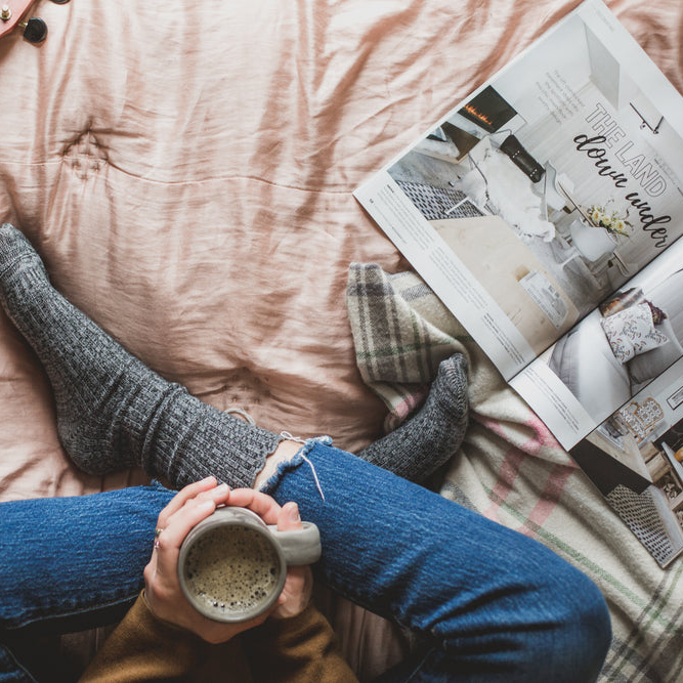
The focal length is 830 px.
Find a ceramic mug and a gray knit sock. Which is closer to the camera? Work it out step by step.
Ceramic mug: at (241, 563), depth ≈ 54.6 cm
Gray knit sock: at (117, 388), depth ≈ 71.3 cm
Comparison: 54.6 < 71.3
Closer: ceramic mug
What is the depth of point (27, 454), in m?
0.71
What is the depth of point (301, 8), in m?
0.69
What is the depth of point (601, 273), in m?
0.70
